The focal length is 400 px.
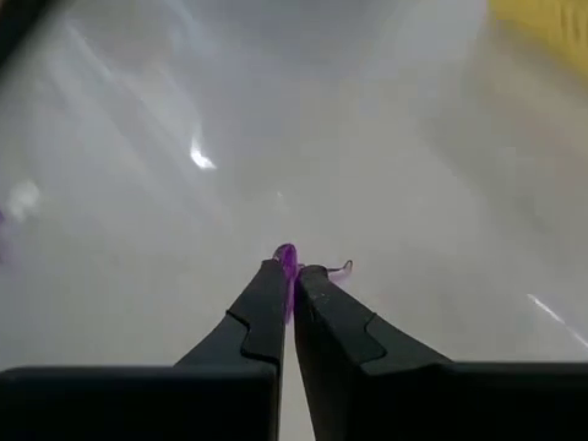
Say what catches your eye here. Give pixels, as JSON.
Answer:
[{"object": "tiny purple trinket", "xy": [286, 260]}]

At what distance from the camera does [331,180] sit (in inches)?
10.49

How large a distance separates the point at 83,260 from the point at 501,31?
0.344 m

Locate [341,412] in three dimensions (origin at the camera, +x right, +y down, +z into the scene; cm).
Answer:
(0.8, 3.3, 7.0)

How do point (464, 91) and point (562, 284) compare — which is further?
point (464, 91)

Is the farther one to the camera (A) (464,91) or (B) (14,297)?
(B) (14,297)

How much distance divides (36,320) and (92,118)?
186 millimetres

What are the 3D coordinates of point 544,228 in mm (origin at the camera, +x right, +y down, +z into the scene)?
(134, 4, 225)

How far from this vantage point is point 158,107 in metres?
0.325

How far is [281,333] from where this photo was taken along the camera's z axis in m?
0.068

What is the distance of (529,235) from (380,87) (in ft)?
0.415

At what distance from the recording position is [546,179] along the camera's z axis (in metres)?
0.229

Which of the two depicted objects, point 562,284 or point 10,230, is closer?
point 562,284

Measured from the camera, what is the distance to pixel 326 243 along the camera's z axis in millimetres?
260

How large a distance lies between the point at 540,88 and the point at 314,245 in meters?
0.159

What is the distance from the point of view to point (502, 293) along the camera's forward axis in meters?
0.225

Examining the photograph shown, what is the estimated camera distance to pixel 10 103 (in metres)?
0.389

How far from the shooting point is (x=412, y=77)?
26.3 cm
